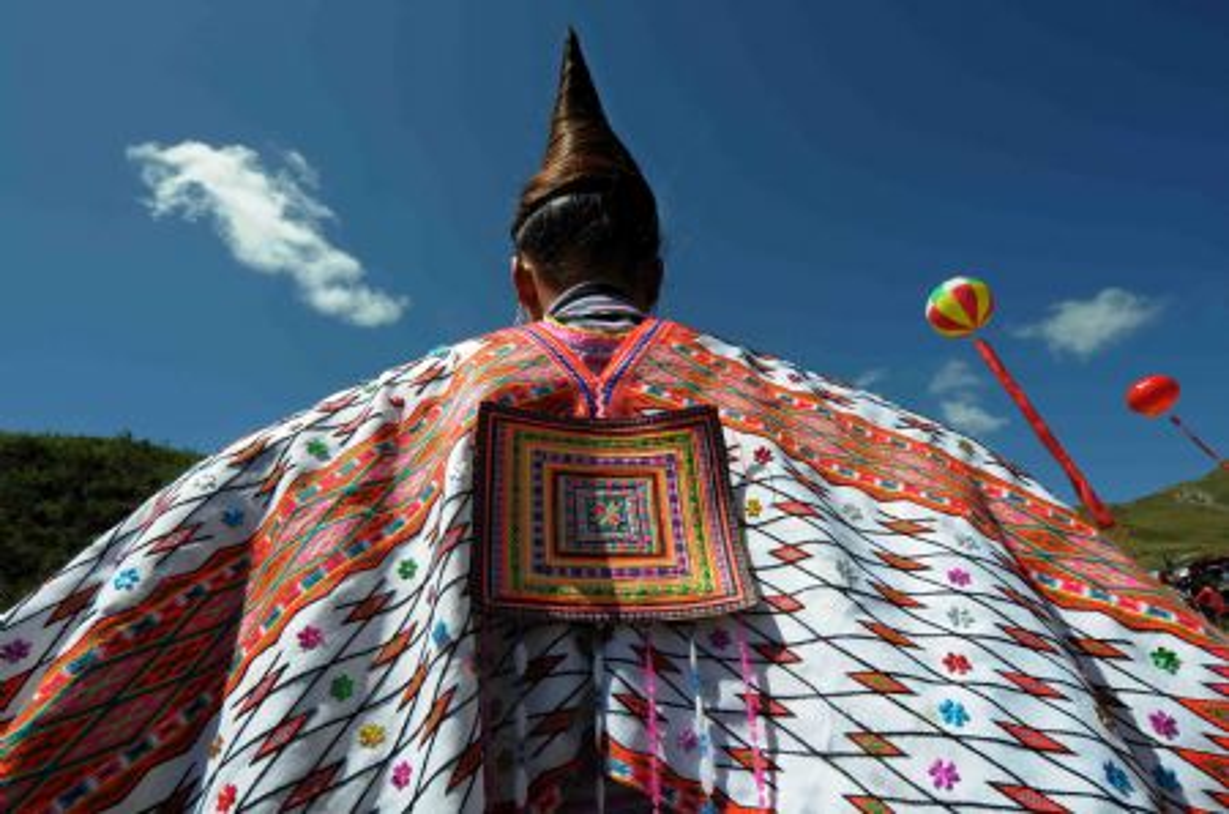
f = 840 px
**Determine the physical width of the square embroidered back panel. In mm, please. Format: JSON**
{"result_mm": 250}

